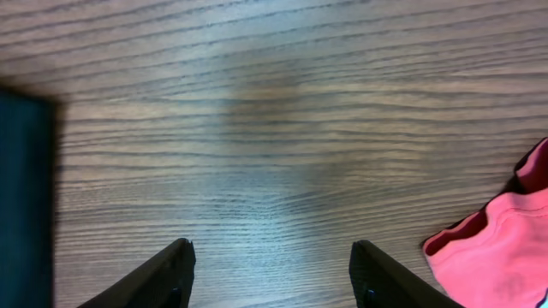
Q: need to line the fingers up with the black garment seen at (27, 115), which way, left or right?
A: left
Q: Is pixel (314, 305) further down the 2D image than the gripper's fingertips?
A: yes
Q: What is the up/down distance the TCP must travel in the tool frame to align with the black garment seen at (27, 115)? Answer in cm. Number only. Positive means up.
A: 2.2
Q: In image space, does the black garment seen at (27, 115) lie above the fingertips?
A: yes
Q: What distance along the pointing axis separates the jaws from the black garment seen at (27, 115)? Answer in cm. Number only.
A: 9.0
